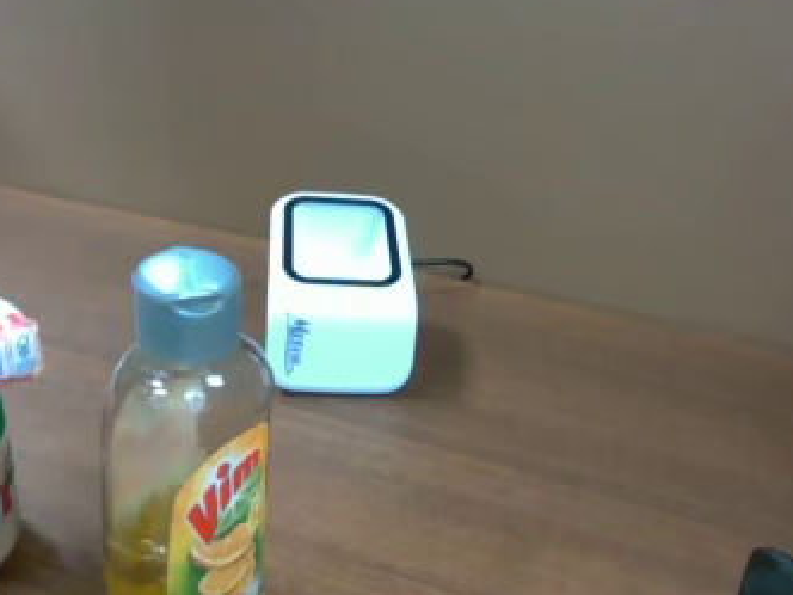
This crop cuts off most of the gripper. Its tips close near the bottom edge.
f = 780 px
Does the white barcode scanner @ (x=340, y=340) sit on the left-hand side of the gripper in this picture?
Yes
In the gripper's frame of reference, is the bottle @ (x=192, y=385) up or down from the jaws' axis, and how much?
It's 1.8 in down in the gripper's frame.
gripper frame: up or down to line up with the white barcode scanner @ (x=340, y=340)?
Shift down.
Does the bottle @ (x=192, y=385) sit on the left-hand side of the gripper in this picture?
Yes
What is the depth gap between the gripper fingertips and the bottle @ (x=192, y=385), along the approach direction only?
It's 5.0 in.
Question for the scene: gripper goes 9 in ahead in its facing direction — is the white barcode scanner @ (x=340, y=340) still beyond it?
Yes
